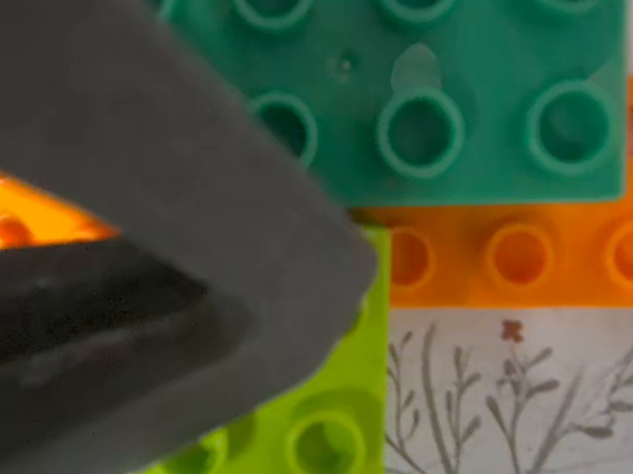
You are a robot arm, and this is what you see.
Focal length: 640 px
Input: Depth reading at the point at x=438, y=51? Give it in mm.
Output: Along the camera's viewing axis, the point at x=438, y=51 is 80 millimeters out.
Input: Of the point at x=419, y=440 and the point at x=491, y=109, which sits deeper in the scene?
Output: As for the point at x=419, y=440 and the point at x=491, y=109, the farther away is the point at x=419, y=440.
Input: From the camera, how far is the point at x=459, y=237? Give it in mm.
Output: The point at x=459, y=237 lies at roughly 95 millimeters from the camera.
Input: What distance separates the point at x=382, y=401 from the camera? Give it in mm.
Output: Along the camera's viewing axis, the point at x=382, y=401 is 82 millimeters out.
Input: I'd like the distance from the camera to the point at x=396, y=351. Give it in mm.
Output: Judging by eye, the point at x=396, y=351 is 120 millimeters from the camera.
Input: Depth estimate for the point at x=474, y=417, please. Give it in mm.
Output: The camera's distance to the point at x=474, y=417 comes out to 121 millimeters.
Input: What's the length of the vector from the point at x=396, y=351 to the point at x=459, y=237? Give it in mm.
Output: distance from the point at x=396, y=351 to the point at x=459, y=237 is roughly 32 millimeters
